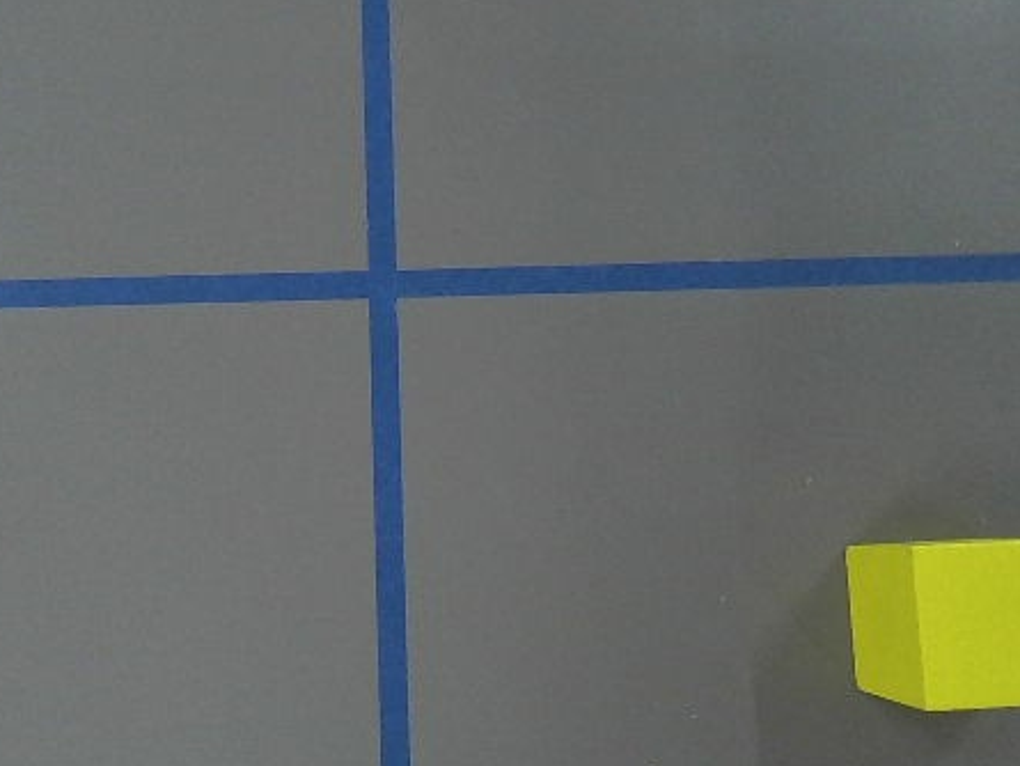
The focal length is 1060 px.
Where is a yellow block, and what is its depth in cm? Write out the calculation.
Position in the image: (963, 622)
Endpoints: (963, 541), (973, 706)
Size in the image = √((973 - 963)² + (706 - 541)²) = 165 px
Actual size ≈ 4.9 cm
Distance = focal length · actual size / size in the image = 1060 · 4.9 / 165 = 31.5 cm
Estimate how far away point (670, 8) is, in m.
0.382
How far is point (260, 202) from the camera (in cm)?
37.8
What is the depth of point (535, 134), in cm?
37.9
